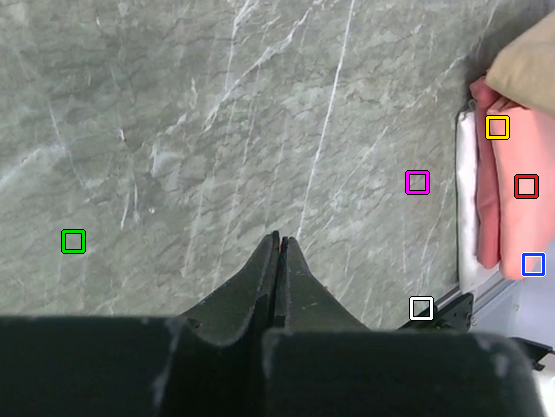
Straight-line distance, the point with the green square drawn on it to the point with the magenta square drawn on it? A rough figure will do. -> Around 36 centimetres, point to point.
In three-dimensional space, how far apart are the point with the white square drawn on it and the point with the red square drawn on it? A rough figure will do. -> It comes to 20 centimetres.
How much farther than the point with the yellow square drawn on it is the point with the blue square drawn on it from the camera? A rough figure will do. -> Roughly 8 centimetres.
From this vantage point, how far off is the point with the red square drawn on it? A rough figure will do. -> Depth: 47 centimetres.
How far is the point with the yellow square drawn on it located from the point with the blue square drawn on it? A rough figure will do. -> It comes to 20 centimetres.
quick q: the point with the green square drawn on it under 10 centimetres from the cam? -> No.
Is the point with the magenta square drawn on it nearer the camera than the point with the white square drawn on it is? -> Yes.
